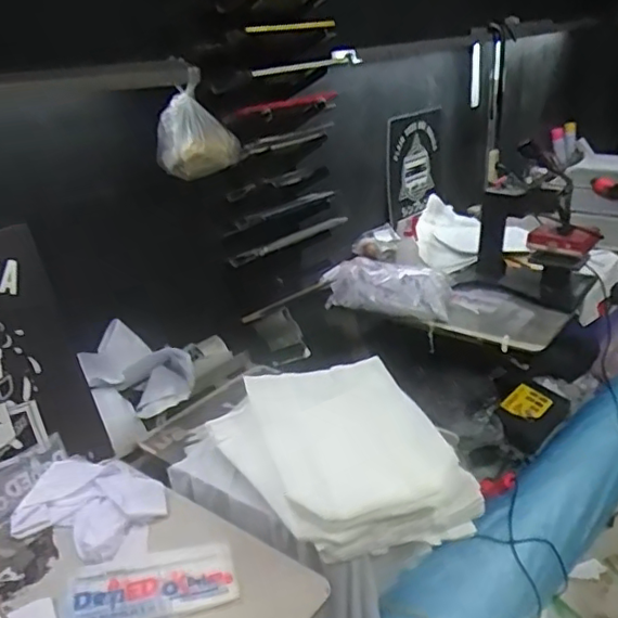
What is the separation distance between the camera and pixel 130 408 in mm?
1356

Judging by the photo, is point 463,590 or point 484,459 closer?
point 463,590

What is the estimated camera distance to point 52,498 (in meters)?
1.137

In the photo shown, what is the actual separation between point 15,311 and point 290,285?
764 millimetres

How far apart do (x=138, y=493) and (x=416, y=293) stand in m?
0.945

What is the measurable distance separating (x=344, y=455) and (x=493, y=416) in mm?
1162

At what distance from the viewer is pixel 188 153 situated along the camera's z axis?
4.282 feet

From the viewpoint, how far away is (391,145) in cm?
216.4

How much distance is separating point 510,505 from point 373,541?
988 mm

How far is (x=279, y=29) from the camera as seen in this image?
55.65 inches

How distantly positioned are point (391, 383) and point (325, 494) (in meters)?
0.261

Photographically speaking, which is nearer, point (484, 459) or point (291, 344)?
point (291, 344)

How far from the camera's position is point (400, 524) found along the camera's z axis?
104.2cm

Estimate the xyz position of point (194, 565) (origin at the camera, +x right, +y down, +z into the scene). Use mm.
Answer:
(-182, 408, 1009)

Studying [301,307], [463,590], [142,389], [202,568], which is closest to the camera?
[202,568]

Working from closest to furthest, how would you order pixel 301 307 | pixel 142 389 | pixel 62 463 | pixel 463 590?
1. pixel 62 463
2. pixel 142 389
3. pixel 463 590
4. pixel 301 307

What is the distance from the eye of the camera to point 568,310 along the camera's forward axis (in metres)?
1.717

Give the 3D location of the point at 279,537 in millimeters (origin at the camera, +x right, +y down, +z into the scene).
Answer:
(-53, 408, 1134)

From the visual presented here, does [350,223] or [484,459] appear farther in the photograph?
[484,459]

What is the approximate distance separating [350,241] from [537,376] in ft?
4.039

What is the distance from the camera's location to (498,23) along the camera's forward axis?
2.385m

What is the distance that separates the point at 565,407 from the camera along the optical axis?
241.5 cm

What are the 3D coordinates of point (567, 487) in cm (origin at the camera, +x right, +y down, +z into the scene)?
(79.4, 54.8, 194.8)
